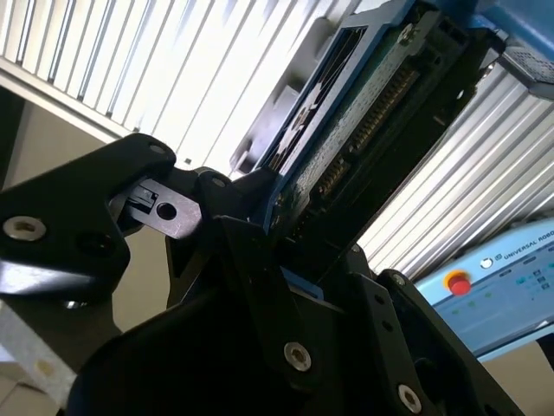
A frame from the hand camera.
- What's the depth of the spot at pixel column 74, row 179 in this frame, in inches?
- Estimated at 3.3in.
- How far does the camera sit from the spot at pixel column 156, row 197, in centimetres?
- Looks like 10.5cm.
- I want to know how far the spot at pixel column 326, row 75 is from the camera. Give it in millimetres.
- 158mm.
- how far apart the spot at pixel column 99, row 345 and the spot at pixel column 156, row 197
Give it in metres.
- approx 0.051m
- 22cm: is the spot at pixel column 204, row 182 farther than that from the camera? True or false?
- False
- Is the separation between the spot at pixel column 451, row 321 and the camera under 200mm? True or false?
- False
